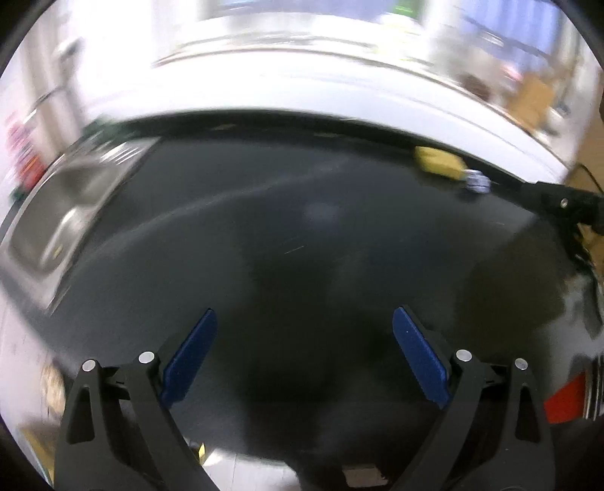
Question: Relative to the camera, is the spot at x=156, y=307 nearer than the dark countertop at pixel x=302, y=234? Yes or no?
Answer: yes

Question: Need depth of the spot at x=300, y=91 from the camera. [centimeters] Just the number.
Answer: 37.2

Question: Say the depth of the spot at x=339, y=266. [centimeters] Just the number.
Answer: 26.8

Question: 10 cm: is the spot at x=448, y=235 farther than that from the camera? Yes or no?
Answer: yes

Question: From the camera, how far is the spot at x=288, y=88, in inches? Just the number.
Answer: 14.5

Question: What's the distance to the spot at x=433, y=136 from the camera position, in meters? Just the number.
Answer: 0.401

